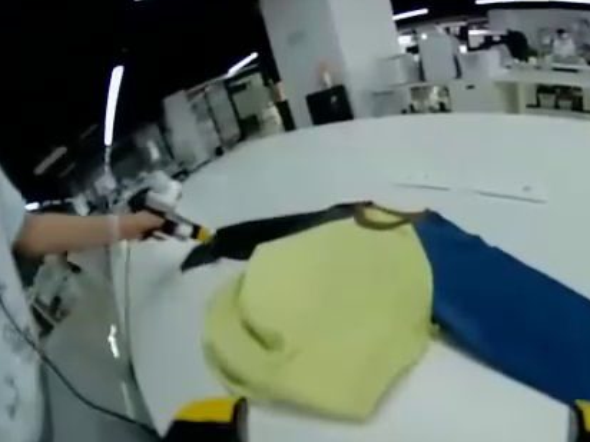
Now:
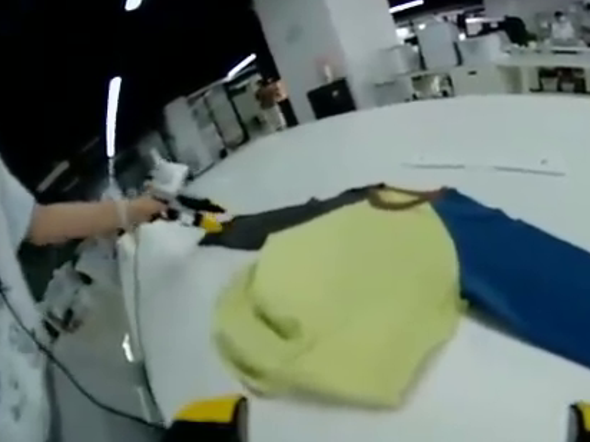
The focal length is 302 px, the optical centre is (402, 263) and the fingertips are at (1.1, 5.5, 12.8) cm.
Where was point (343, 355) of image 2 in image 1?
[321, 370]
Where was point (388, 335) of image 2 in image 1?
[363, 353]
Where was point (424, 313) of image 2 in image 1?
[398, 335]
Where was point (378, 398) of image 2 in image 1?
[351, 412]
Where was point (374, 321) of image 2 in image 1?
[351, 339]
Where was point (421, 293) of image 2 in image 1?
[396, 315]
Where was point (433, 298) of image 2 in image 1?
[407, 320]
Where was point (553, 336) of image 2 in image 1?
[518, 364]
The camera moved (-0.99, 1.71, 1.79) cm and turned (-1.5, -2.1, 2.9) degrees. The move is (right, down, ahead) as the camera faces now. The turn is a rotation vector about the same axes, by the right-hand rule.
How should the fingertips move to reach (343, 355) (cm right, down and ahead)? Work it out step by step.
In image 1: (321, 370)
Lens distortion: too large to triangulate
Estimated depth ~ 24.0 cm
Right of the camera ~ -4.9 cm
Down from the camera ~ 7.7 cm
From the fingertips = (right, down, depth) - fingertips = (-4.9, 7.7, 24.0) - (1.1, 5.5, 12.8) = (-6.0, 2.2, 11.2) cm
Is that point where the fingertips would close? no
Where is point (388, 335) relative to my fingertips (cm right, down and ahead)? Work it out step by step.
In image 1: (363, 353)
Lens distortion: too large to triangulate
Estimated depth ~ 25.8 cm
Right of the camera = (x - centre x) * depth / focal length = (388 - 402) * 25.8 / 302 = -1.2 cm
Down from the camera = (y - centre y) * depth / focal length = (335 - 263) * 25.8 / 302 = 6.2 cm
From the fingertips = (right, down, depth) - fingertips = (-1.2, 6.2, 25.8) - (1.1, 5.5, 12.8) = (-2.3, 0.7, 13.0) cm
Is that point where the fingertips would close? no
